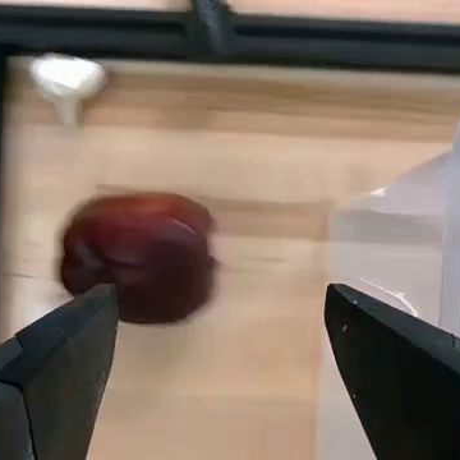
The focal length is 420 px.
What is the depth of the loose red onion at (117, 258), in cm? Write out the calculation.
Real span ≈ 6.8 cm
Edges: (61, 258), (214, 258)
Apparent span = 214 - 61 = 153 px
Distance = focal length · real span / apparent span = 420 · 6.8 / 153 = 18.7 cm
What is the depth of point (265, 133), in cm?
22.9
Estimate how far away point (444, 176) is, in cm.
22.9
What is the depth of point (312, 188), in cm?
22.9
